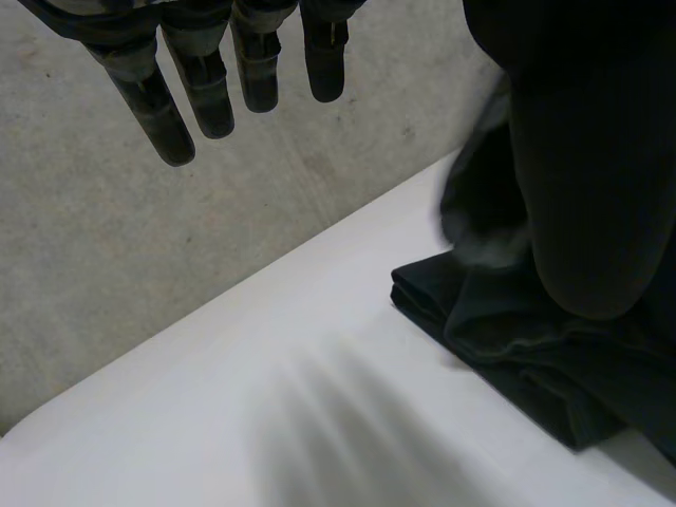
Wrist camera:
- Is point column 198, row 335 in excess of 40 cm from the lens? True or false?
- True.
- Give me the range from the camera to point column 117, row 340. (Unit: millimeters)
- 620 mm.
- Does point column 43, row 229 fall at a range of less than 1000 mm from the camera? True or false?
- True.
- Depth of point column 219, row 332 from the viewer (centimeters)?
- 56.2 cm.
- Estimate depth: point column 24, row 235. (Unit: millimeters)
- 554 mm.
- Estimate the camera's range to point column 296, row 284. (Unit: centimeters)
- 58.5 cm.
